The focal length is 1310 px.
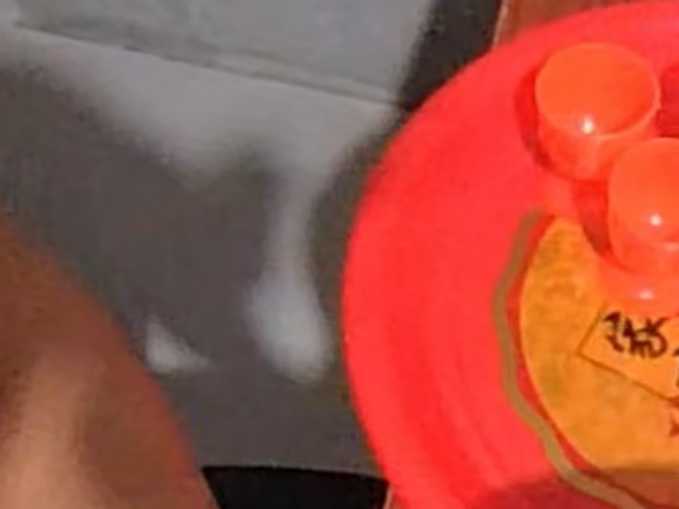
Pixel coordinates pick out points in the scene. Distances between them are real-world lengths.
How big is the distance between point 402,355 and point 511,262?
0.058m

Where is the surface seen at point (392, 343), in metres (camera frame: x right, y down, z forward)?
(0.018, 0.031, 0.451)

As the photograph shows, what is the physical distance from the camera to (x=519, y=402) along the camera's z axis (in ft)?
1.477

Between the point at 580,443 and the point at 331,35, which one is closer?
the point at 580,443

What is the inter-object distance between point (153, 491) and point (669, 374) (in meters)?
0.213

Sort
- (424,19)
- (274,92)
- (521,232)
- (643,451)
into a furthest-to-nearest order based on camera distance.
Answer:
(274,92) → (424,19) → (521,232) → (643,451)

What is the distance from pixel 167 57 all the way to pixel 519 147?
776 millimetres

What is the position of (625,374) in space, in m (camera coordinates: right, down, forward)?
(0.100, 0.042, 0.449)

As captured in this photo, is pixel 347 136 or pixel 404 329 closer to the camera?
pixel 404 329

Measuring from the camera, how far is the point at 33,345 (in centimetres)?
33.4

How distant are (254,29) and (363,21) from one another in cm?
10.7

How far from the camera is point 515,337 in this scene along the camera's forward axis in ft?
1.524

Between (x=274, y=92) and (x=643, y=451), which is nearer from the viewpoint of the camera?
(x=643, y=451)

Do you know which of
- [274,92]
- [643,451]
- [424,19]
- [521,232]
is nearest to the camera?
[643,451]

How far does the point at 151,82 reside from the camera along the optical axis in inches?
48.33

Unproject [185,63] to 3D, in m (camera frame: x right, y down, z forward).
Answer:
(-0.139, -0.174, 1.217)

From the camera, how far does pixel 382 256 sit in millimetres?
463

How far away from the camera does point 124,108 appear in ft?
4.063

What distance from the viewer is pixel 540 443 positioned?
441mm

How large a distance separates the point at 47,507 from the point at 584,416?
0.203m

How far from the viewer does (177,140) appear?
122.6cm

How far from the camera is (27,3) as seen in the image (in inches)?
48.05

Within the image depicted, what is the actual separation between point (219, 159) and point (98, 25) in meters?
0.162
